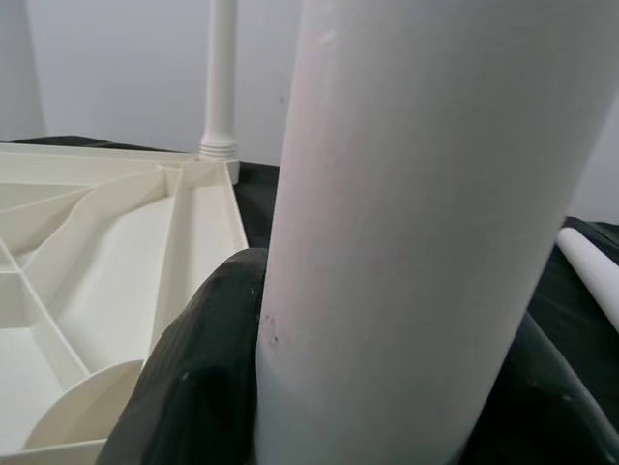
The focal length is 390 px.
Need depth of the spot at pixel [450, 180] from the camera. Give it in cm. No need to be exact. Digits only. 5
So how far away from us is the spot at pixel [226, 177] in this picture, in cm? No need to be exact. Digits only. 47
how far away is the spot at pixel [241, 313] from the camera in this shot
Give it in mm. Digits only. 63
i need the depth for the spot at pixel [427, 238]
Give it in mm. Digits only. 57
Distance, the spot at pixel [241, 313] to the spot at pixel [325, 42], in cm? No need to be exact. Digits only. 4
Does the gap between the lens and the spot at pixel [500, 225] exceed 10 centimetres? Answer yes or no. No
